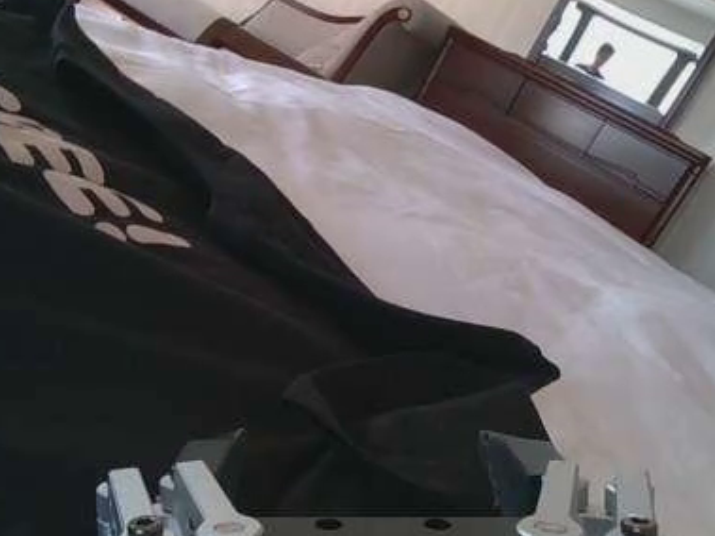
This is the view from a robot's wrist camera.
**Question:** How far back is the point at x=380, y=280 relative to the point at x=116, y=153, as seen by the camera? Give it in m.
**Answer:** 0.07 m

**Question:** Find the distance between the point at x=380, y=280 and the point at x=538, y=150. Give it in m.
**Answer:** 2.67 m

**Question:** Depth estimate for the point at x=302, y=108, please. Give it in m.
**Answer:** 0.83 m

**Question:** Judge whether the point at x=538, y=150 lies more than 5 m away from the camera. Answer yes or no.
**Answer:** No

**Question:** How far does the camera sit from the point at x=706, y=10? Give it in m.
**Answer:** 3.11 m

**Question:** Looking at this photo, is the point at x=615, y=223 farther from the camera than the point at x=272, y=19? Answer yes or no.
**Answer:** No

